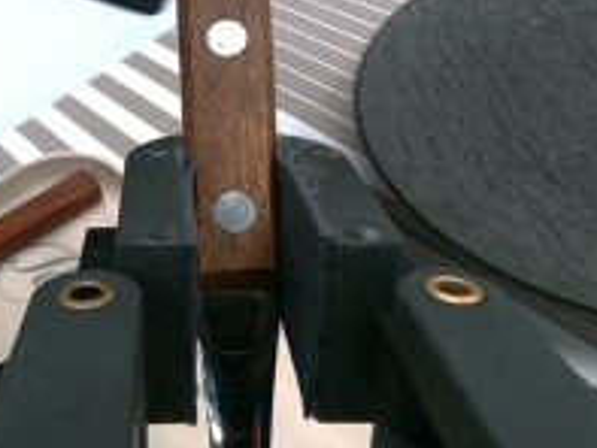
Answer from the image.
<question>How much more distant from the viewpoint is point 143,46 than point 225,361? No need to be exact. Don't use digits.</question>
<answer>ten inches</answer>
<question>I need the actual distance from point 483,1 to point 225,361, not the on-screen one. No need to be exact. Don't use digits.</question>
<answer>eleven inches</answer>
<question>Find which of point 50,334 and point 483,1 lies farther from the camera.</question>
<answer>point 483,1</answer>
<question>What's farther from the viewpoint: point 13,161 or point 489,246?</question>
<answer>point 13,161</answer>
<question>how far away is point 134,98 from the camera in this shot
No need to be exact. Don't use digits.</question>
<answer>twelve inches</answer>
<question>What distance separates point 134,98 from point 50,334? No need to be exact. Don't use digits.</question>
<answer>eleven inches</answer>
